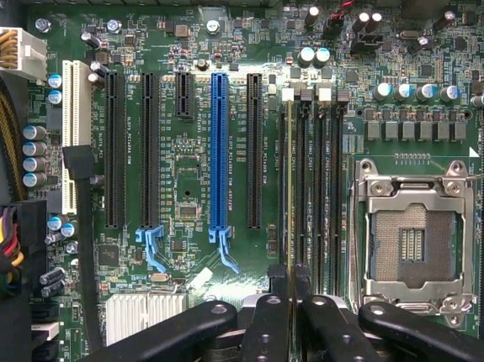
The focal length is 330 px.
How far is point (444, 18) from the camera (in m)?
0.190
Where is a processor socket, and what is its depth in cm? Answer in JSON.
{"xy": [417, 270], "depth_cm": 19.8}
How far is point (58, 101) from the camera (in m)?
0.188
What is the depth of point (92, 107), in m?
0.195
